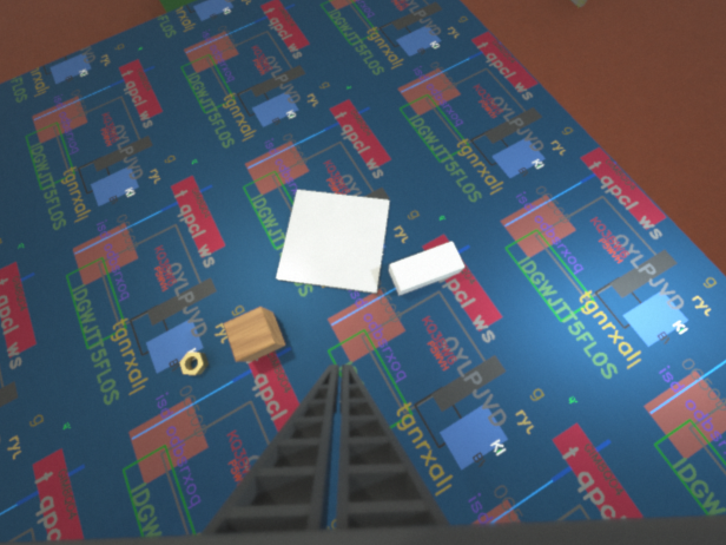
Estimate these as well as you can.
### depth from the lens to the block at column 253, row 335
It's 25.7 cm away.

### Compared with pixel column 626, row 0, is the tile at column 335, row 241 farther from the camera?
Nope

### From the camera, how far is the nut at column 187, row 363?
Approximately 28.2 cm.

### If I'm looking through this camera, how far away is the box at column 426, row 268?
I'd estimate 28.3 cm.

